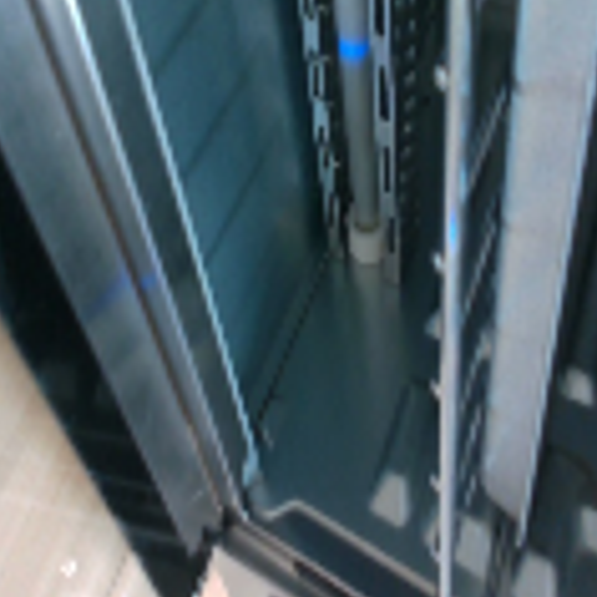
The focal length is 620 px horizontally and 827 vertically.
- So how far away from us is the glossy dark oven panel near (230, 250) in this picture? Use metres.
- I'd say 0.195 m.
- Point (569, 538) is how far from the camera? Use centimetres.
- Around 19.0 cm.
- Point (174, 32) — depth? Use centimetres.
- 15.1 cm or so.
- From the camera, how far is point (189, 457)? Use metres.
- Depth: 0.186 m.
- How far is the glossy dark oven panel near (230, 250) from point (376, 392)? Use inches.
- My estimate is 2.7 in.
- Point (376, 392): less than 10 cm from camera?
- no
